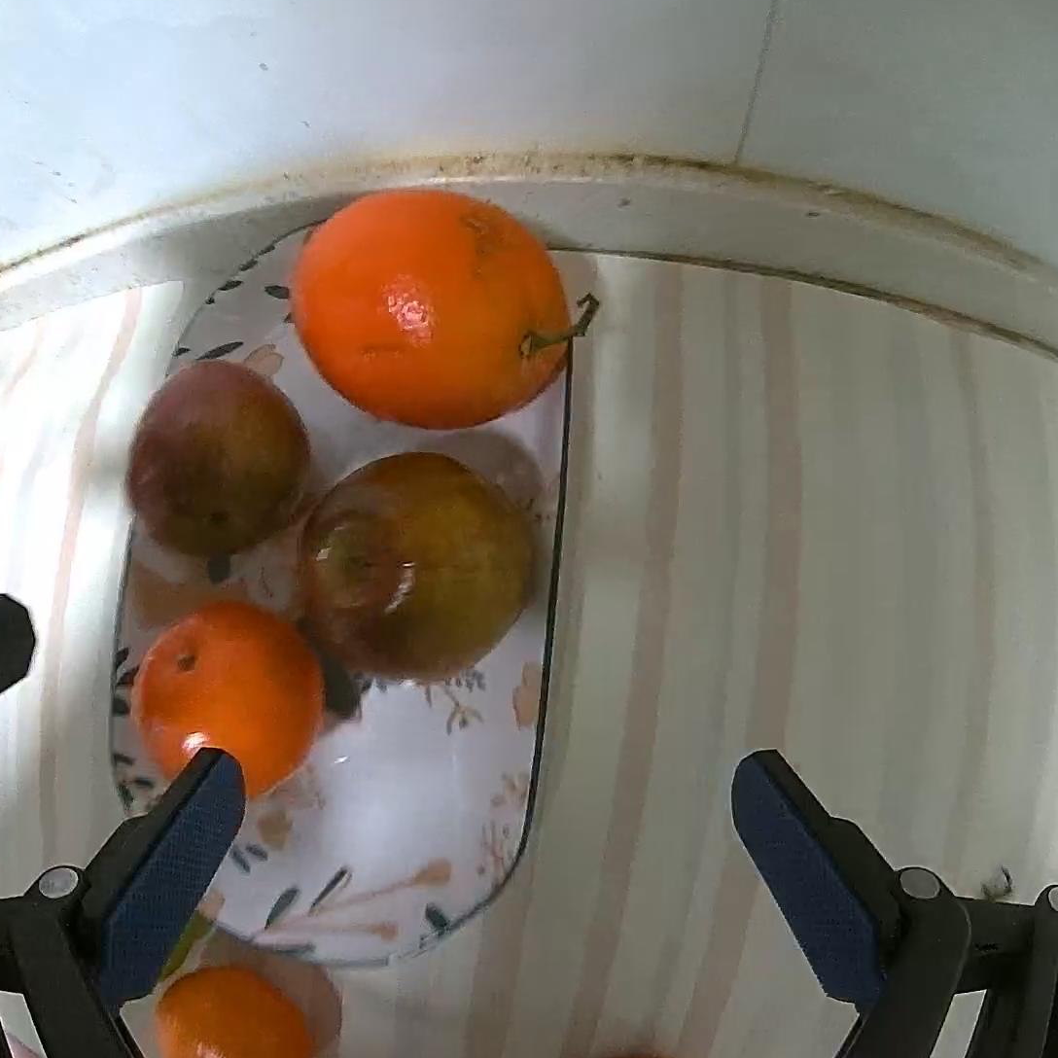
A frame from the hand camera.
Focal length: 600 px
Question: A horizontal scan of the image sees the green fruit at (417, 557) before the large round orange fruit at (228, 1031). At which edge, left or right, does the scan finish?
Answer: Left.

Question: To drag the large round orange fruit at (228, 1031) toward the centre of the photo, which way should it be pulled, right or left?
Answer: Right.

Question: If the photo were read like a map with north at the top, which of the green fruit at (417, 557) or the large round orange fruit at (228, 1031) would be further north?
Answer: The green fruit.

